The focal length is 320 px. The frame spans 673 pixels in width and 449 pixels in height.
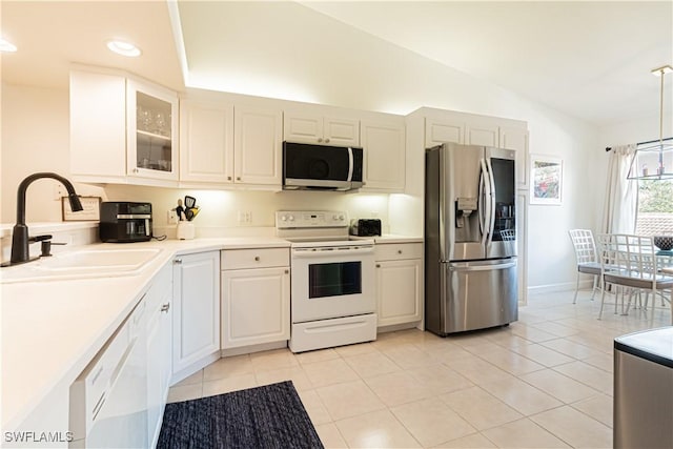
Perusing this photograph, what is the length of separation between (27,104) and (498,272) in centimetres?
428

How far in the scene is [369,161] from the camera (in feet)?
10.9

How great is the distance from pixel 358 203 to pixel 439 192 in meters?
0.92

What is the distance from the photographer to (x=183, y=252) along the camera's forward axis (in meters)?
2.14

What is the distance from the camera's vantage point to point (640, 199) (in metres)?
4.66

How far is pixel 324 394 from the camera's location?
208 cm

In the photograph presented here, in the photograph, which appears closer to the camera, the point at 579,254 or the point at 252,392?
the point at 252,392

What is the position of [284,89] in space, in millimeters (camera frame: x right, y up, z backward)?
(-540, 1396, -3320)

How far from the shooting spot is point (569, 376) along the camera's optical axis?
232 cm

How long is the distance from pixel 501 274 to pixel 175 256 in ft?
9.61

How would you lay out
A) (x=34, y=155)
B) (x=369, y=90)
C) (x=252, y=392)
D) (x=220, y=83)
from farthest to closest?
(x=369, y=90)
(x=220, y=83)
(x=34, y=155)
(x=252, y=392)

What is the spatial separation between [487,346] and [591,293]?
310cm

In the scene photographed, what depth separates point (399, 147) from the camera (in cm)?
344

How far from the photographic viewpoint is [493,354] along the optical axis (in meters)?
2.68

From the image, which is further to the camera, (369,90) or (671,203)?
(671,203)

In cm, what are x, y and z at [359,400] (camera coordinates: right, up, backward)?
(14, -111, -202)

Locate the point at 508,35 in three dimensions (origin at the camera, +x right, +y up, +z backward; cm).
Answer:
(174, 191, -323)

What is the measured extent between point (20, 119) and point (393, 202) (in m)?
3.36

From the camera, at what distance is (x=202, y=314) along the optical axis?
235 cm

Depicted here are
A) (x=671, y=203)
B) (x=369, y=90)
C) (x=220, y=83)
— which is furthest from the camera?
(x=671, y=203)

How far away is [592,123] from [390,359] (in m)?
5.09

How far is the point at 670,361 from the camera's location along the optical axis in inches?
38.7
